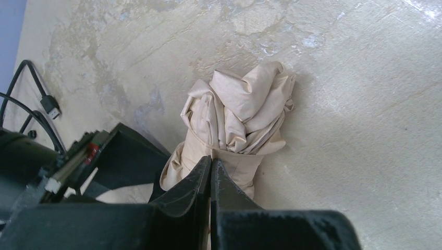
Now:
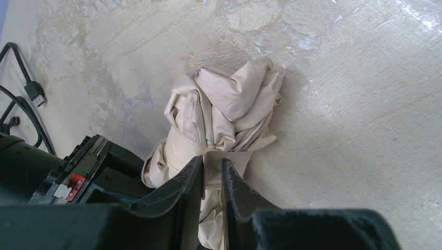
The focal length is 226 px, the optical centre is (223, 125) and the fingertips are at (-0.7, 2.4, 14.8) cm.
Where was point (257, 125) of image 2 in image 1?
[268, 127]
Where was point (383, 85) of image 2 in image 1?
[390, 76]
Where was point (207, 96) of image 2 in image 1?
[219, 97]
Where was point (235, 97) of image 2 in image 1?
[245, 97]
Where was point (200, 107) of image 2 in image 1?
[214, 107]
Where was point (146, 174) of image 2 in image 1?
[164, 178]
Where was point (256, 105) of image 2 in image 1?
[266, 107]
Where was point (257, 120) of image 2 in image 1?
[267, 122]
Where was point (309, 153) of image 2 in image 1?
[321, 148]
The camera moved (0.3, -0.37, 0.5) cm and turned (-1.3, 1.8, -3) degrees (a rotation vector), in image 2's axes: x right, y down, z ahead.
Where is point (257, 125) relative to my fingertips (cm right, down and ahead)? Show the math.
Same point in image 1: (268, 127)
Lens distortion: small
Without the rotation = (268, 127) rotated by (1.3, -1.8, 3) degrees = (261, 124)
Disparity in x = 261 - 257 = 4 px, too small to triangulate
Depth: about 14.6 cm
Right of the camera = (x - centre x) * depth / focal length = (257 - 223) * 14.6 / 226 = 2.2 cm
Down from the camera = (y - centre y) * depth / focal length = (125 - 125) * 14.6 / 226 = 0.0 cm
From the fingertips = (right, down, depth) - fingertips = (2.2, 0.0, 14.6) - (-0.7, 2.4, 14.8) = (2.9, -2.4, -0.2) cm
Between the fingers? no
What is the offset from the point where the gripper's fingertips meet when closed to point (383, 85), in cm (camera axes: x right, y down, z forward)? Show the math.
Same point in image 1: (390, 76)
Lens distortion: small
Without the rotation = (390, 76) rotated by (1.3, -1.8, 3) degrees = (382, 80)
Disparity in y = 80 - 85 = -5 px, too small to triangulate
Depth: about 13.8 cm
Right of the camera = (x - centre x) * depth / focal length = (383 - 223) * 13.8 / 226 = 9.8 cm
Down from the camera = (y - centre y) * depth / focal length = (85 - 125) * 13.8 / 226 = -2.4 cm
From the fingertips = (right, down, depth) - fingertips = (9.8, -2.4, 13.8) - (-0.7, 2.4, 14.8) = (10.5, -4.8, -1.0) cm
Between the fingers? no
